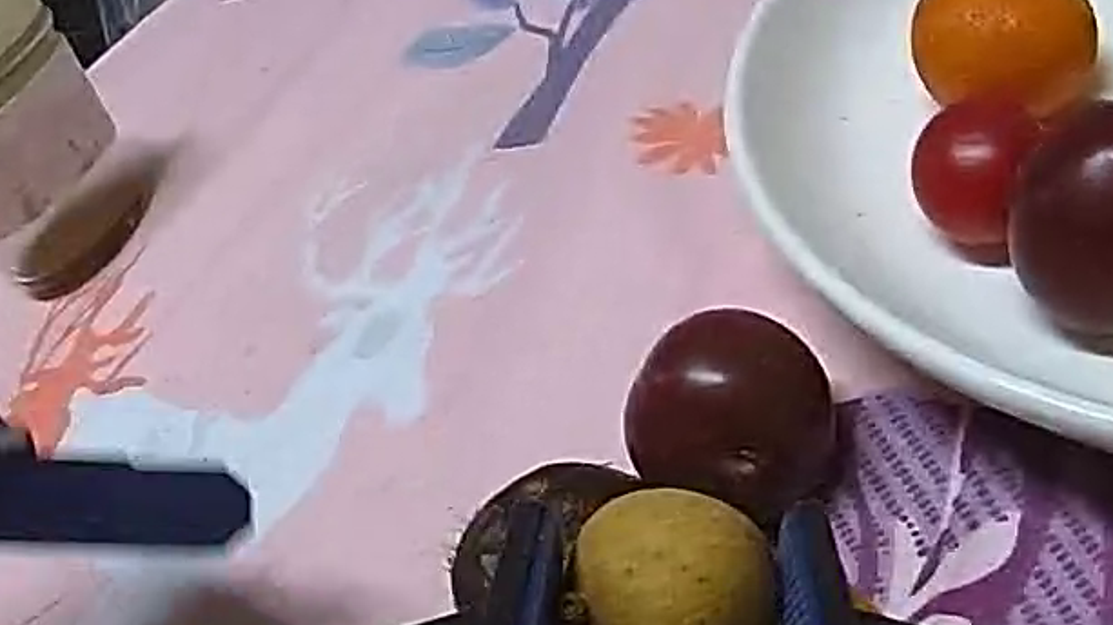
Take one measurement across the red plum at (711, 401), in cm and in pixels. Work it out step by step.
Actual span ≈ 3.9 cm
Endpoints: (636, 376), (841, 445)
Apparent span = √((841 - 636)² + (445 - 376)²) = 216 px
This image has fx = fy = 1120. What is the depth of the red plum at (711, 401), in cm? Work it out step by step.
Depth = focal length · actual span / apparent span = 1120 · 3.9 / 216 = 20.2 cm
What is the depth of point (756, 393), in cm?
19.0
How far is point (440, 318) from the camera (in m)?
0.29
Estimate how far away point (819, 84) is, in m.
0.27
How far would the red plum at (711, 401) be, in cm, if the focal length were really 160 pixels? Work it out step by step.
Depth = focal length · actual span / apparent span = 160 · 3.9 / 216 = 2.9 cm
